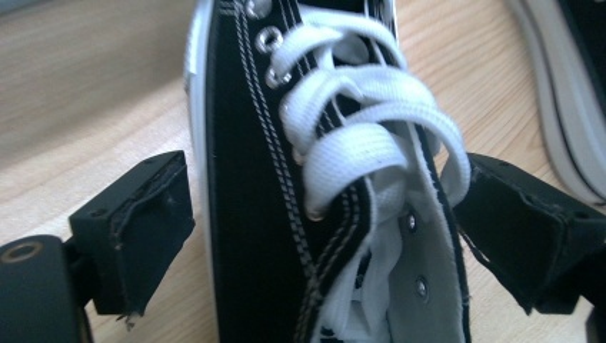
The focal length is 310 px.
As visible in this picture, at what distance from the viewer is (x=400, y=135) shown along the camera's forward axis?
0.067 meters

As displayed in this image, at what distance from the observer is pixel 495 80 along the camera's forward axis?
0.610 ft

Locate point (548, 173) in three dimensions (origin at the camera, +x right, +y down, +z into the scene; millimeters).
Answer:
(144, 2, 179)

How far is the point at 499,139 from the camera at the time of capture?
17.6 cm

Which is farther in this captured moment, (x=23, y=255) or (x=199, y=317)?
(x=199, y=317)

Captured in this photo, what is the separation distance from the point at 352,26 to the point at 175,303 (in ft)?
0.384

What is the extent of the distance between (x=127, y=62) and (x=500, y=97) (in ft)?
0.664

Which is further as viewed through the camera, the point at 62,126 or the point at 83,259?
the point at 62,126

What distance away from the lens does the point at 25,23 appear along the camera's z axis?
13.0 cm

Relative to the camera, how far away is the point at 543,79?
0.193m

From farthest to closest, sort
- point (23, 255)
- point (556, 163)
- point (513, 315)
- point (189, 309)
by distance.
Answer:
1. point (556, 163)
2. point (513, 315)
3. point (189, 309)
4. point (23, 255)

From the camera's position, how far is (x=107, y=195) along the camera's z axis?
2.73 inches

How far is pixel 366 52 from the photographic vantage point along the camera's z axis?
83 mm

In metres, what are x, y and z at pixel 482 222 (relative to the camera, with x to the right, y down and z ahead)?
(0.045, 0.013, 0.076)

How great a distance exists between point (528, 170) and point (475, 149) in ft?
0.119

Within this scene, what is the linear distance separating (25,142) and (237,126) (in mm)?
103

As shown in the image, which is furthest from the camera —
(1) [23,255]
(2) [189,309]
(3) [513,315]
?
(3) [513,315]

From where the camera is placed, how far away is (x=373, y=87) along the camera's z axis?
2.68 inches

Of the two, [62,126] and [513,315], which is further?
[513,315]

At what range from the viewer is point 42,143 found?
4.82 inches

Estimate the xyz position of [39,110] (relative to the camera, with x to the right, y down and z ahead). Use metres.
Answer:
(-0.107, -0.024, 0.125)

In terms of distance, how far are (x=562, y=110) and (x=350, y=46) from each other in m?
0.170

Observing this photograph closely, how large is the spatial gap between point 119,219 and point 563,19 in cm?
23.5
